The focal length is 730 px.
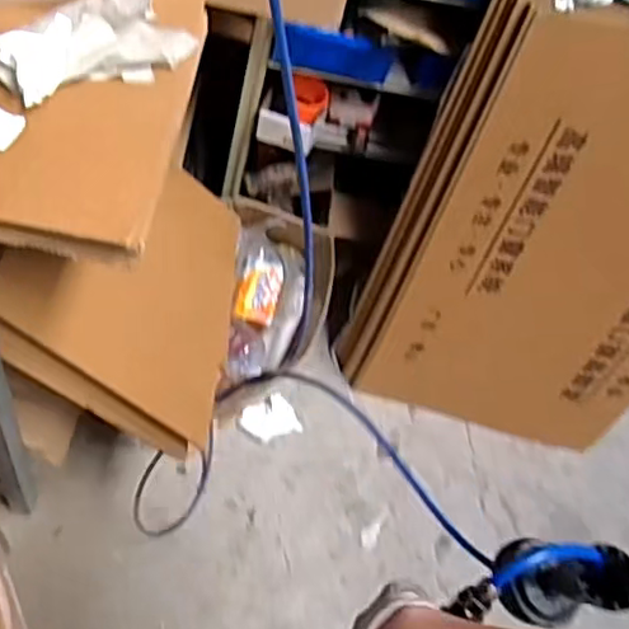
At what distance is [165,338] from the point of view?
3.999 ft

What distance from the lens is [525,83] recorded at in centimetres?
109.6

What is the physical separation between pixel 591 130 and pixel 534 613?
2.367 ft

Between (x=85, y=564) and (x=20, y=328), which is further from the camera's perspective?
(x=85, y=564)

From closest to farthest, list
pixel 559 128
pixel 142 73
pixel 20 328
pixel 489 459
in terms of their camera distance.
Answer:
1. pixel 142 73
2. pixel 20 328
3. pixel 559 128
4. pixel 489 459

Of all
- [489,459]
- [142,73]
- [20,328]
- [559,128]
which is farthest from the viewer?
[489,459]

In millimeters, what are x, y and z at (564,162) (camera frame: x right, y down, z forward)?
(375, -244, 1206)

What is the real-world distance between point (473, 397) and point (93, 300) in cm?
89.5

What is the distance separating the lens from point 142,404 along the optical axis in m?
1.16

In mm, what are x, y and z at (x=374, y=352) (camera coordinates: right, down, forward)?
(110, 69, 1602)

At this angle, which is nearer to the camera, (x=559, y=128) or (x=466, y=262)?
(x=559, y=128)

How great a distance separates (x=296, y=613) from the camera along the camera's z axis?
4.912 feet

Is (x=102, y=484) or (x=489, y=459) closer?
(x=102, y=484)

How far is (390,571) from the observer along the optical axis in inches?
61.29

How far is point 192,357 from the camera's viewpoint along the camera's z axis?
125.9 cm

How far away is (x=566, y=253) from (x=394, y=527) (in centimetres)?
65.1

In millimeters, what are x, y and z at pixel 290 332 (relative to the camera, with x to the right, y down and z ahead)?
(-59, 30, 1563)

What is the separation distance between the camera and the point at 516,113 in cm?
113.0

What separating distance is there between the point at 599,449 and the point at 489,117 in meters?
0.91

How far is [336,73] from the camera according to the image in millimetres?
1272

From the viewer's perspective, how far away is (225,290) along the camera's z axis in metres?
1.32

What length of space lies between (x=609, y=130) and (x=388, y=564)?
0.91 m

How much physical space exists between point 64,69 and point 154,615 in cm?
104.4
